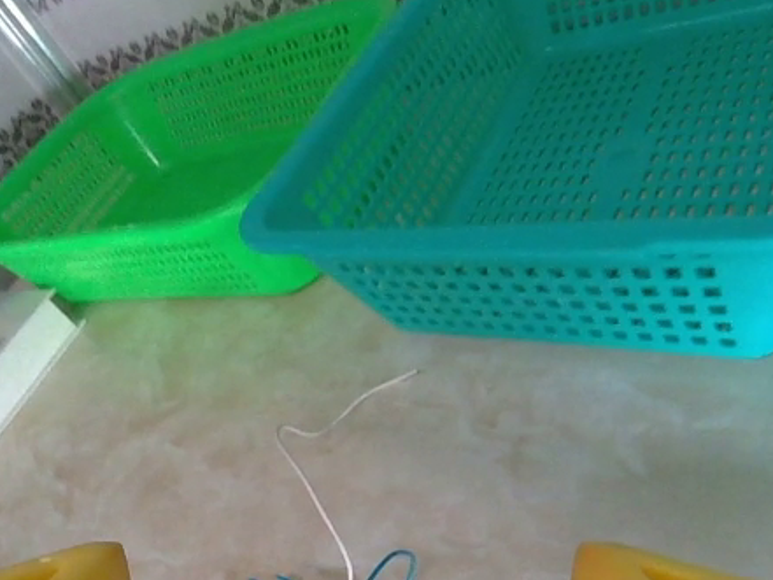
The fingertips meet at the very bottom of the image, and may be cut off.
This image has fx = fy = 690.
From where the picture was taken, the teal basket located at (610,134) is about 422 mm away.
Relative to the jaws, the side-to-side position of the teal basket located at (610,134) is 163 mm to the right.
